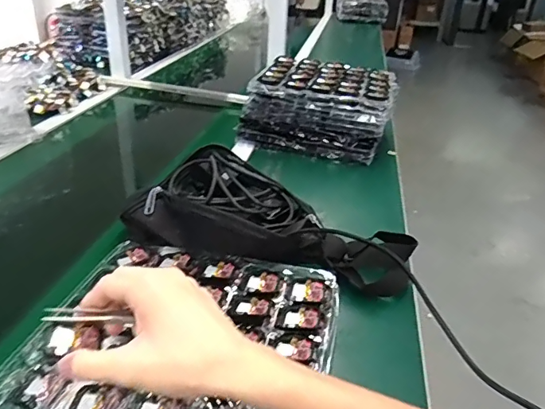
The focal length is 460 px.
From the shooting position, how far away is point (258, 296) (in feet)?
1.707

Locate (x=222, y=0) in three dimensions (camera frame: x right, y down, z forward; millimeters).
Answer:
(-234, -954, 2161)

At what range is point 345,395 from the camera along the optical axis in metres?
0.346

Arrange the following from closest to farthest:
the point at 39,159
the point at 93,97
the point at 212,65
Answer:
the point at 39,159
the point at 93,97
the point at 212,65

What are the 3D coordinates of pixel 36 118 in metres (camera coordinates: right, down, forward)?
(-0.535, -0.194, 1.049)

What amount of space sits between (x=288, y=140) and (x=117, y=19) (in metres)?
0.659

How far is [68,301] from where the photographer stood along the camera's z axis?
1.642 feet

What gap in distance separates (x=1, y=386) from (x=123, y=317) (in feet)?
0.484

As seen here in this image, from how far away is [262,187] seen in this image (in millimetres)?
632

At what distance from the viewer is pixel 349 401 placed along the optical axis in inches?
13.45

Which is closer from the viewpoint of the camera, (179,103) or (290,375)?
(290,375)

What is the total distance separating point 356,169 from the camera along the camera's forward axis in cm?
93.2

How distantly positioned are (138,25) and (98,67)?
0.616 feet

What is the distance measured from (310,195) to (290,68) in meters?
0.296

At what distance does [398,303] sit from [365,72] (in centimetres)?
63.9

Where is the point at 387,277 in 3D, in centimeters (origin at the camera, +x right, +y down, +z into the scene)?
(14.1, 9.0, 56.9)

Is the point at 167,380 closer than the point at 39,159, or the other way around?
the point at 167,380

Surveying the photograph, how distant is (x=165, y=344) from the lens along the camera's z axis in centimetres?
33.0

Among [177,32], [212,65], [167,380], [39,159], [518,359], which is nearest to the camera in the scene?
[167,380]

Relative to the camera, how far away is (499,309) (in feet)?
5.155

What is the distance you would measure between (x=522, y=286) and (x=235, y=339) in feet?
5.146

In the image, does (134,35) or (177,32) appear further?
(177,32)

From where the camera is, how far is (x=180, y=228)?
0.621m
